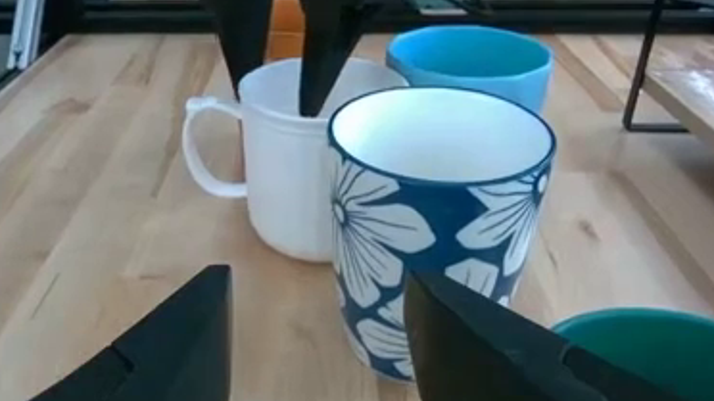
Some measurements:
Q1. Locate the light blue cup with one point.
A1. (473, 62)

